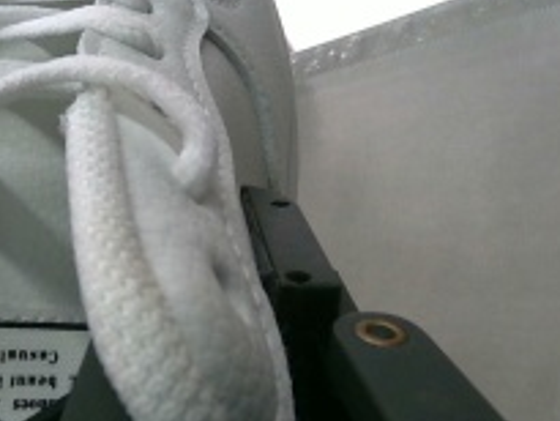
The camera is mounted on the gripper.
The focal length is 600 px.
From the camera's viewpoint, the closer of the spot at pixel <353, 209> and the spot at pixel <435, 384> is the spot at pixel <435, 384>.
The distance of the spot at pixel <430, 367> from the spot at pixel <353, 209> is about 20.4 cm.
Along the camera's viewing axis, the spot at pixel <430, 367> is 7.0 cm out.
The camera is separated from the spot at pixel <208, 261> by 7.0 cm.
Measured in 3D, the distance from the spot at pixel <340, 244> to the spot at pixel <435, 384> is 19.7 cm.
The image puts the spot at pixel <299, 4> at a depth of 192.5 cm.
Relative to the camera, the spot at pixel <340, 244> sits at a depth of 26.4 cm.
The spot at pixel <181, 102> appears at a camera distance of 8.6 cm.
